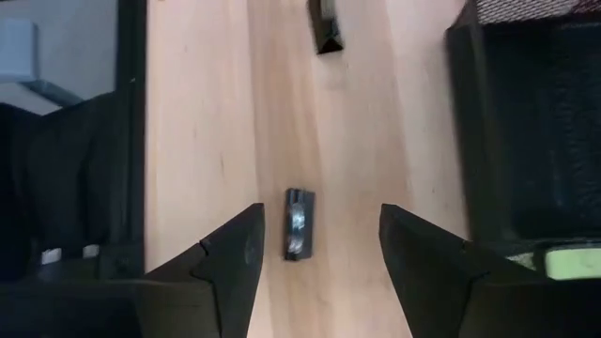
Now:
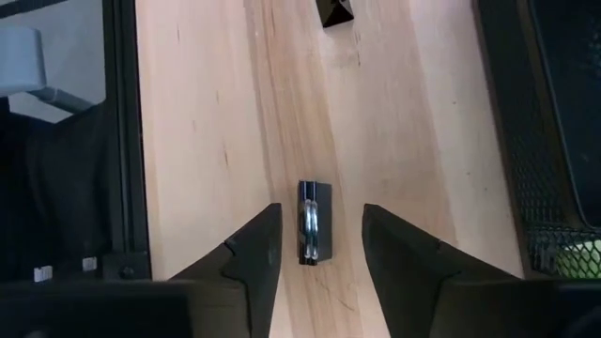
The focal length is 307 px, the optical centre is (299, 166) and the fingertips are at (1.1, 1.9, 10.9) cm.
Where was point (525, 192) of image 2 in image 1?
[479, 211]
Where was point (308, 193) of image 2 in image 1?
[294, 200]
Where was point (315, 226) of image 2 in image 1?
[299, 228]
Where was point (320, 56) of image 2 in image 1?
[313, 80]
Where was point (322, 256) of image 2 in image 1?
[303, 255]
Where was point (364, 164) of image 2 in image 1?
[345, 177]
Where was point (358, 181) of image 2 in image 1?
[339, 191]
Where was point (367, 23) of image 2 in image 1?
[355, 53]
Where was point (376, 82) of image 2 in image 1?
[359, 105]
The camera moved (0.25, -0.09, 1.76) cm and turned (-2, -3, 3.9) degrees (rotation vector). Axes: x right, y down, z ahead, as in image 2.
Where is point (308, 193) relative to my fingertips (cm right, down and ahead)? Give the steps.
Match in image 1: (294, 200)
Lens distortion: small
Corrected for the turn = (294, 200) rotated by (2, 3, -3.9) degrees = (312, 189)
Parallax in x = 312 - 308 = 4 px, too small to triangulate
Estimated depth: about 12.0 cm
Right of the camera = (x - centre x) * depth / focal length = (308 - 299) * 12.0 / 307 = 0.4 cm
Down from the camera = (y - centre y) * depth / focal length = (193 - 166) * 12.0 / 307 = 1.1 cm
From the fingertips = (right, down, depth) - fingertips = (0.4, 1.1, 12.0) - (1.1, 1.9, 10.9) = (-0.7, -0.8, 1.1) cm
Between the fingers? maybe
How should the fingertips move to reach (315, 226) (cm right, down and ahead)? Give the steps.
Match in image 1: (299, 228)
Lens distortion: small
Corrected for the turn = (299, 228) rotated by (2, 3, -3.9) degrees = (319, 216)
Parallax in y = 216 - 226 = -10 px
Pixels from centre = 216 - 166 = 50 px
Depth = (focal length * move down - pixels from centre * move ahead) / parallax = (307 * (-0.09) - 50 * 1.76) / (-10) = (-27.63 - 88) / (-10) = -115.63 / (-10) = 11.6 cm
Right of the camera = (x - centre x) * depth / focal length = (315 - 299) * 11.6 / 307 = 0.6 cm
Down from the camera = (y - centre y) * depth / focal length = (226 - 166) * 11.6 / 307 = 2.3 cm
From the fingertips = (right, down, depth) - fingertips = (0.6, 2.3, 11.6) - (1.1, 1.9, 10.9) = (-0.5, 0.4, 0.7) cm
Between the fingers? yes
